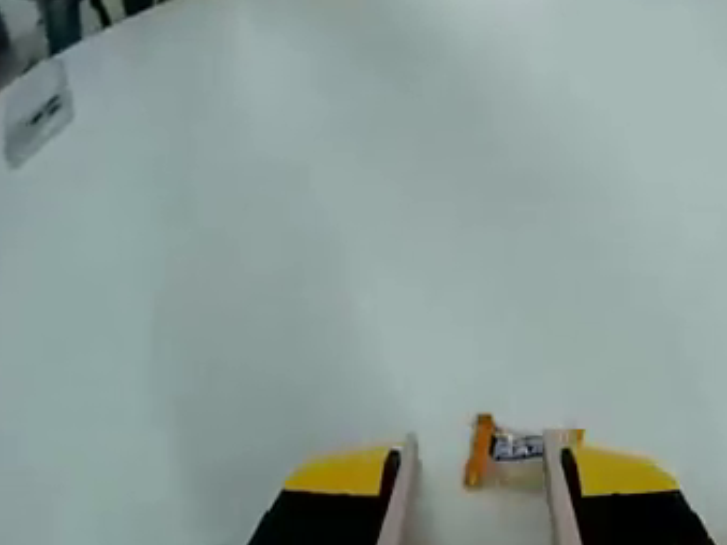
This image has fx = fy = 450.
Prompt: How far away does the surface at (451, 501) sit from the point where this was shot (inches)?
Response: 5.6

Prompt: For this image, determine the depth of the surface at (318, 97). Answer in inches.
Response: 10.5

Prompt: Along the viewing direction, how far away is the surface at (198, 359) (inches)?
Response: 7.2

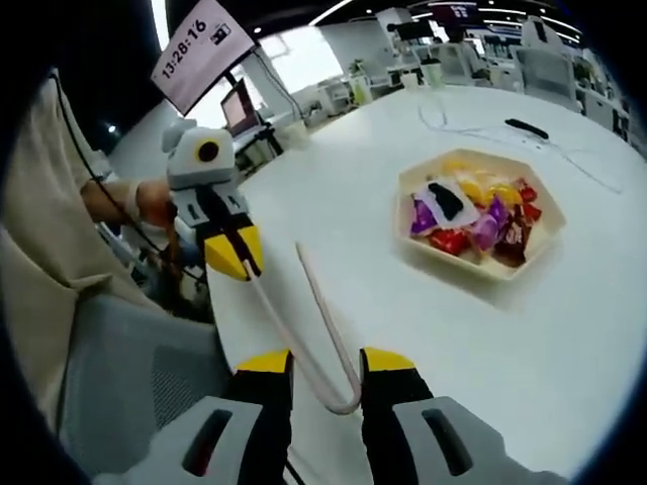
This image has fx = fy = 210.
Prompt: How far away does the beige hexagonal tray at (474, 268) sit from the point where this was shot (inches)?
Response: 5.9

Prompt: For this image, determine the depth of the surface at (363, 206). Answer in inches.
Response: 12.0

Prompt: Along the viewing direction, how far away is the surface at (447, 290) (inches)?
Response: 6.8

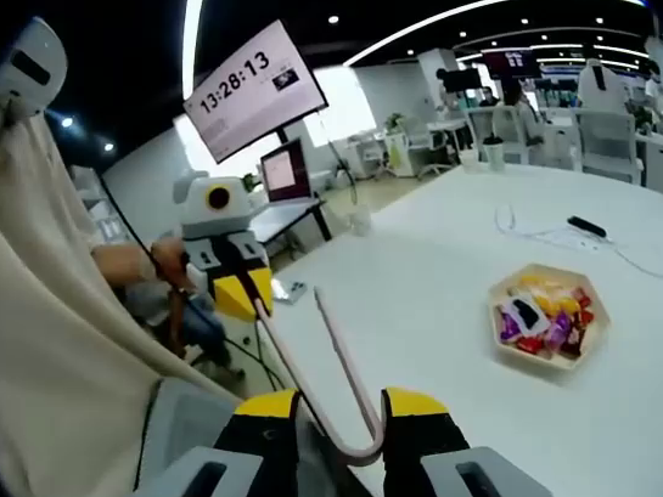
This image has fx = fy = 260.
Prompt: How far away does the surface at (268, 66) sit from the point where this was shot (inches)?
Response: 25.7

Prompt: For this image, determine the depth of the clock screen at (253, 84). Answer in inches.
Response: 28.1

Prompt: Along the viewing direction, how far away is the surface at (139, 164) (inches)?
Response: 132.3

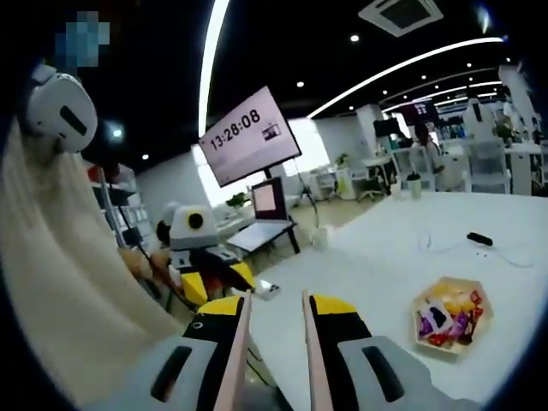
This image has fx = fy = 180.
Prompt: How far away does the screen at (251, 135) sit from the point where this was shot (inches)?
Response: 31.6

Prompt: For this image, determine the depth of the surface at (147, 221). Answer in inches.
Response: 103.1

Prompt: Along the viewing direction, how far away is the surface at (406, 223) (inches)?
Response: 25.6

